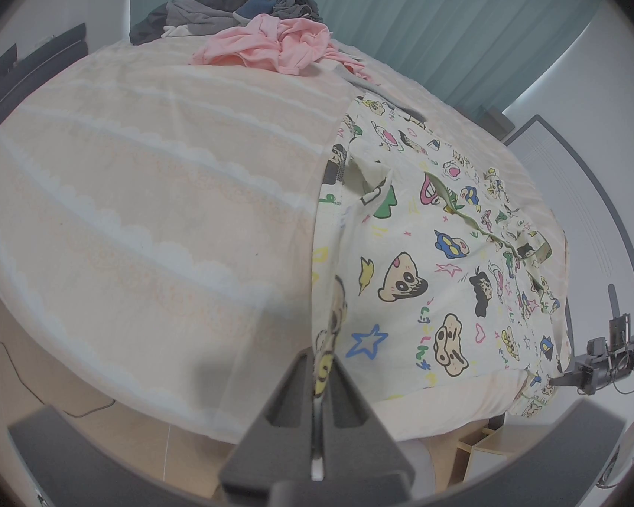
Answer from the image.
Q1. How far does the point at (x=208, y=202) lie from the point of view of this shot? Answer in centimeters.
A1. 11.5

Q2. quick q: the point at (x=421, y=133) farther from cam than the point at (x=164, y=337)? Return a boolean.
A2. True

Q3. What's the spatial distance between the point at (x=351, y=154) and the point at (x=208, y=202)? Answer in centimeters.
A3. 13.2

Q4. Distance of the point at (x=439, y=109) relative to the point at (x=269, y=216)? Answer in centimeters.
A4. 95.9

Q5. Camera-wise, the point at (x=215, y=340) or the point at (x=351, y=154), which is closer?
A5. point at (x=215, y=340)

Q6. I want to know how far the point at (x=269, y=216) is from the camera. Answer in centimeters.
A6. 12.7

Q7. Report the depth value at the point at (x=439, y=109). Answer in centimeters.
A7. 62.1

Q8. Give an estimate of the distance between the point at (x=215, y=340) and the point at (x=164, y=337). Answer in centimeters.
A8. 2.8

